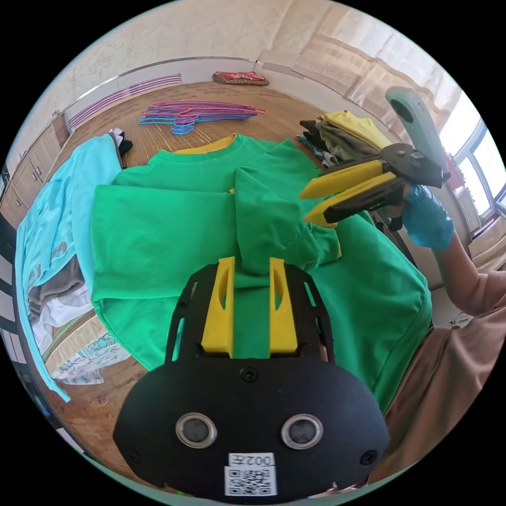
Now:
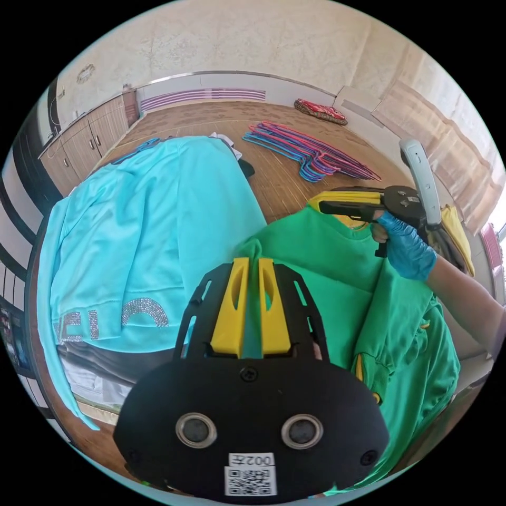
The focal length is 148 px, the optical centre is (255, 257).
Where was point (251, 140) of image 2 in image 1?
[144, 123]
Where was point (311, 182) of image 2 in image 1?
[181, 134]
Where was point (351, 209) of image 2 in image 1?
moved
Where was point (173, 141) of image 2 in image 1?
[77, 149]
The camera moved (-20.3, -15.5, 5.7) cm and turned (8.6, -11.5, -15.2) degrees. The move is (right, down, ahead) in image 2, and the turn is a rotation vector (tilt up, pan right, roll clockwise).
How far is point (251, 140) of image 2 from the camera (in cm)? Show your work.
Match in image 1: (144, 123)
Lens distortion: too large to triangulate
Depth by eye ~ 43.2 cm
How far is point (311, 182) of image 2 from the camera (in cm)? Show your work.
Match in image 1: (181, 134)
Lens distortion: too large to triangulate
Depth by eye ~ 35.4 cm
